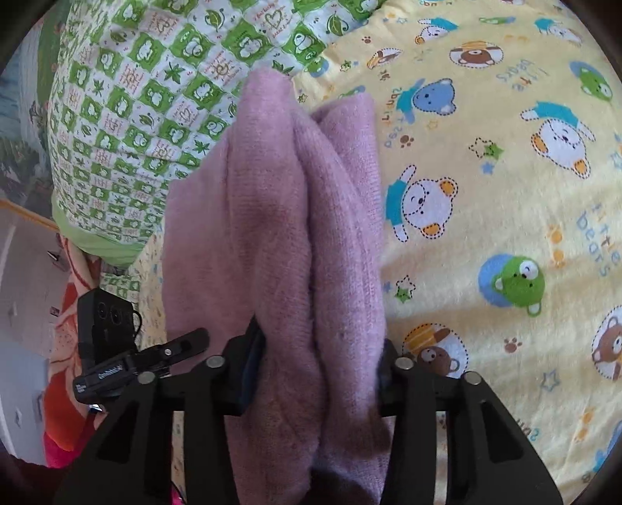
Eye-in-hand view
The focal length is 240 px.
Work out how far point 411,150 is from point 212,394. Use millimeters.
126 mm

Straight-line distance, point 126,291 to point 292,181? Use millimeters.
766 mm

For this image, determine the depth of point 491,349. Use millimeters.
67 mm

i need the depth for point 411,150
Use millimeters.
96 mm

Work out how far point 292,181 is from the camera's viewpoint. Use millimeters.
94 mm

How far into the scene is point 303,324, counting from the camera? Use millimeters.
87 mm

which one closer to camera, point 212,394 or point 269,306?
point 212,394

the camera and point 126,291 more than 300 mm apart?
yes

